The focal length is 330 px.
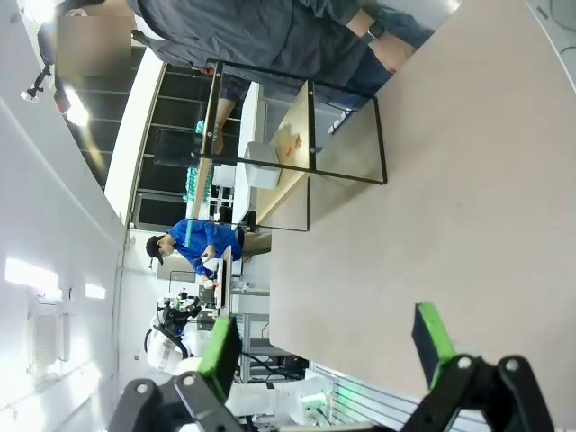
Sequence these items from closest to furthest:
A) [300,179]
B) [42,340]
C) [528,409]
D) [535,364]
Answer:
[528,409], [535,364], [300,179], [42,340]

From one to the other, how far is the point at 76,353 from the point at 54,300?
0.892 metres

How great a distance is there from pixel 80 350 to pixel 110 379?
1308mm

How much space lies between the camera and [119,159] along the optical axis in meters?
4.853

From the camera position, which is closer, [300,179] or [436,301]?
[436,301]

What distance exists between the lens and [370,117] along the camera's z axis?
683 mm

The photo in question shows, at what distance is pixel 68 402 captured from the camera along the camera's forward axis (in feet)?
8.664

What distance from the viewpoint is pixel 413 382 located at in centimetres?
45.6

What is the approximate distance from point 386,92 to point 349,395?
2.466ft

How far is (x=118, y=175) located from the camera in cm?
482.0

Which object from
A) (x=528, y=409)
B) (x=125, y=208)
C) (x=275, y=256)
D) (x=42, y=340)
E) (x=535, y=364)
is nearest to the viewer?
(x=528, y=409)

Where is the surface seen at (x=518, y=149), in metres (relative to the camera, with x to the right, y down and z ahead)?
(0.287, -0.093, 0.320)

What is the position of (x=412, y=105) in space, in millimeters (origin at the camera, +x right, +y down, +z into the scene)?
(236, -219, 539)

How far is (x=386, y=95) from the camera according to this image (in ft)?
2.050

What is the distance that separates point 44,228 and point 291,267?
2360 mm

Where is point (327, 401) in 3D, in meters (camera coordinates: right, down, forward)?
(0.138, 0.542, 0.911)

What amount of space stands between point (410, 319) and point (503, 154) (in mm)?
295

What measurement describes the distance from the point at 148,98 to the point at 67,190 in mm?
3169

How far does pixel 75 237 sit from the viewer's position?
2.990 metres

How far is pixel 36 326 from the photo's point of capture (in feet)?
7.028

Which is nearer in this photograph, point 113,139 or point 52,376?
point 52,376

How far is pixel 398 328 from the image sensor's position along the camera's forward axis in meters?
0.521

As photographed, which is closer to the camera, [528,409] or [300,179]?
[528,409]
